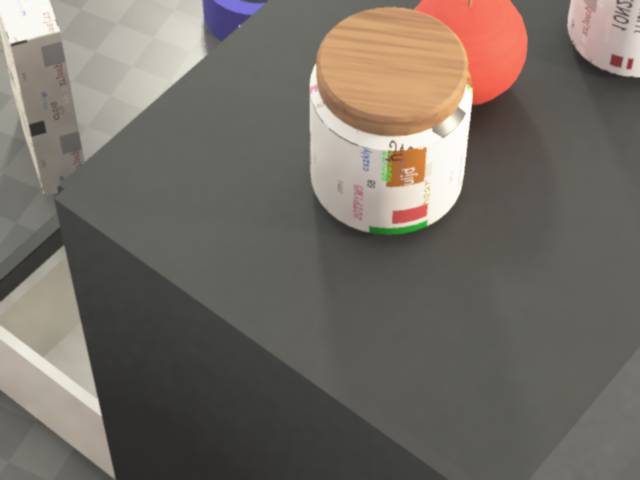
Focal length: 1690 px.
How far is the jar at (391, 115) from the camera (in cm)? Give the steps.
Real size: about 12.0 cm
Edge pixels: (391, 7), (391, 233)
Size in pixels = 233 - 7 = 226 px
Depth = focal length * real size / size in pixels = 1690 * 12.0 / 226 = 89.7 cm
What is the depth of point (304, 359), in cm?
86.4
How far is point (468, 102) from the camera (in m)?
0.860
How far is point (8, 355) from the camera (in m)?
1.219
